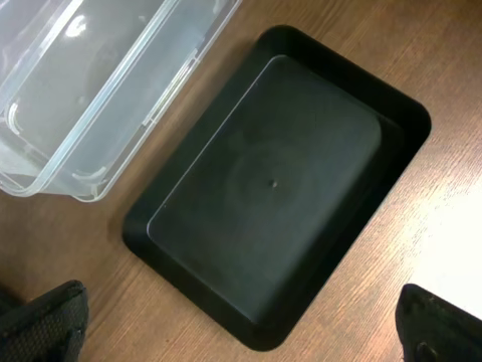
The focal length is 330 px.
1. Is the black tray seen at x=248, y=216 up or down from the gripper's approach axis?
down
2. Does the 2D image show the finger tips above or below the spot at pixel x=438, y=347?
above
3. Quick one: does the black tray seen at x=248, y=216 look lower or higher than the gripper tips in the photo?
higher
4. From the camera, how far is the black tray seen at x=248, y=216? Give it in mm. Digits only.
339
